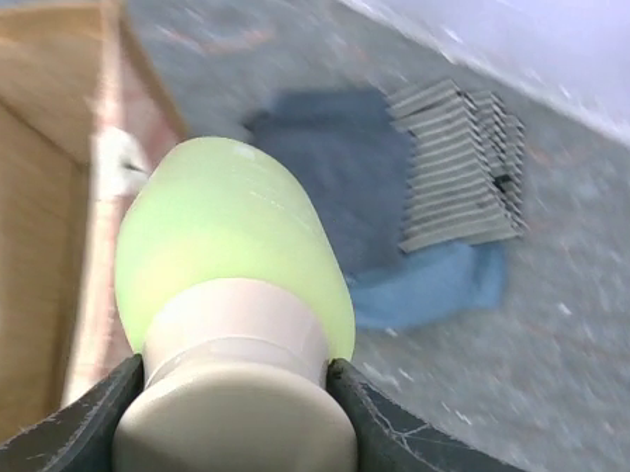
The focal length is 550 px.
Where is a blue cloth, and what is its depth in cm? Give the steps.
Position in the image: (442, 280)
Edge pixels: (421, 250), (439, 320)
Apparent size = √((439 − 421)² + (320 − 250)²) = 72 px
Actual size ≈ 6.1 cm
Depth = focal length × actual size ÷ apparent size = 550 × 6.1 ÷ 72 = 46.6 cm
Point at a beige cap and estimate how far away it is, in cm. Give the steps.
Position in the image: (235, 448)
Edge pixels: (144, 392), (354, 458)
Apparent size = √((354 − 144)² + (458 − 392)²) = 220 px
Actual size ≈ 4.2 cm
Depth = focal length × actual size ÷ apparent size = 550 × 4.2 ÷ 220 = 10.5 cm
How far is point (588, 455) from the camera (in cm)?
46.1
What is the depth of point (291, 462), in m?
0.11
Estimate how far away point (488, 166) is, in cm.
46.8
